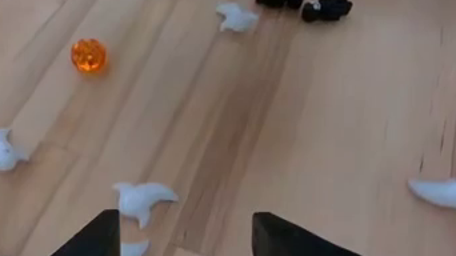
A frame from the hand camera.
<question>In which direction, rightward or leftward from the camera, would a sideways sweep of the orange ball bring it into contact with the white ghost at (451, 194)?</question>
<answer>Rightward.</answer>
<question>Suppose a pointer is wrongly resting on the white ghost instead of the orange ball. To fix it, should it slide left or right in the picture?</question>
<answer>Left.</answer>
<question>Scanning the photo from top to bottom, do you reach the orange ball before the white ghost?</question>
<answer>Yes.</answer>
<question>Which of the white ghost or the orange ball leaves more empty space between itself and the top of the image?</question>
<answer>The white ghost.</answer>
